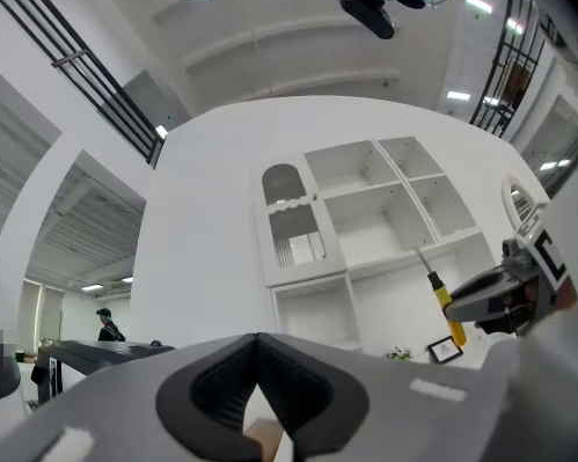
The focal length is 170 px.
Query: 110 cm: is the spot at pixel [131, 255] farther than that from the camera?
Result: Yes.
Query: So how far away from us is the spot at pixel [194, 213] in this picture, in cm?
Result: Around 116 cm.
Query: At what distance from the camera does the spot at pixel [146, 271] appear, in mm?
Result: Roughly 1010 mm from the viewpoint.
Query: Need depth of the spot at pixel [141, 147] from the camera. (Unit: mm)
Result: Its depth is about 1642 mm.
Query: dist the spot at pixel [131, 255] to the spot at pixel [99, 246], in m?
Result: Approximately 0.66 m.
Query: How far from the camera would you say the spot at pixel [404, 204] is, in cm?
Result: 78 cm.
